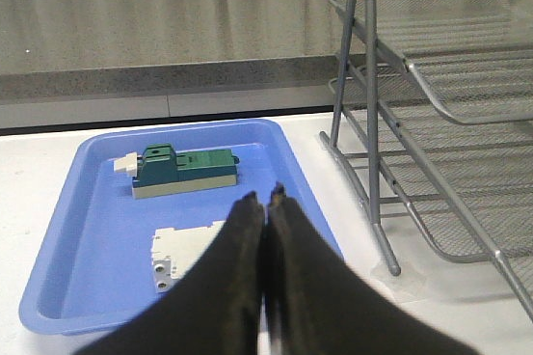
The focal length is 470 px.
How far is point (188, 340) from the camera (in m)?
0.06
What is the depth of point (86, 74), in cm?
67.9
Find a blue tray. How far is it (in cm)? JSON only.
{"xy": [91, 282], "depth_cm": 42.5}
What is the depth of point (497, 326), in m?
0.37
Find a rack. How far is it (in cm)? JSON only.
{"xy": [457, 105], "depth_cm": 37.0}
